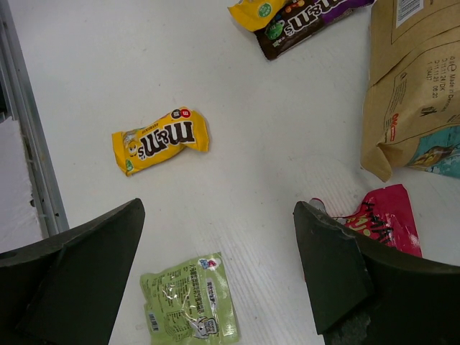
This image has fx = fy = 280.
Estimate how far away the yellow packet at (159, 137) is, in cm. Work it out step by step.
Physical span ≈ 4.7 cm
Endpoints: (155, 121), (166, 160)
Span in the image = √((166 - 155)² + (160 - 121)²) = 41 px
Distance = focal length × physical span / span in the image = 280 × 4.7 / 41 = 32.1 cm
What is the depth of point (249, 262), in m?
0.297
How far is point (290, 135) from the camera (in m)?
0.311
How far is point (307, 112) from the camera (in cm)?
31.1
